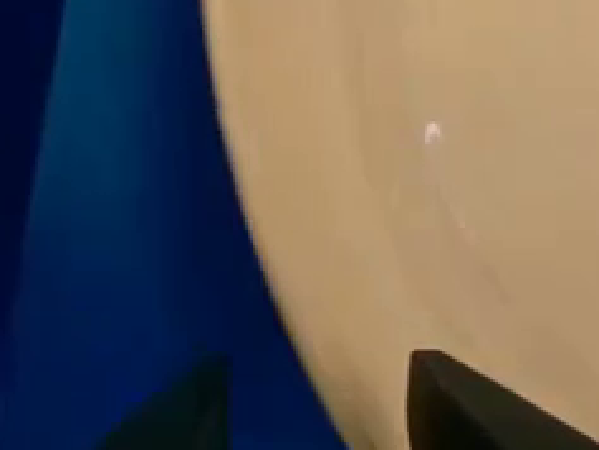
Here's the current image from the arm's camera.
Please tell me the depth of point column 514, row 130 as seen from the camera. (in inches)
About 5.5 inches.
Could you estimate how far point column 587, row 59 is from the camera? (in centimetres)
About 14.4 centimetres.
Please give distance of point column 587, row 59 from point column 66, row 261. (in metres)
About 0.093 metres.
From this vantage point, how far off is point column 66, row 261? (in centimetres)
About 12.5 centimetres.
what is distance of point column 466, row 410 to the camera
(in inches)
About 3.4 inches.
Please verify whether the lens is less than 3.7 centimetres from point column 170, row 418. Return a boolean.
False
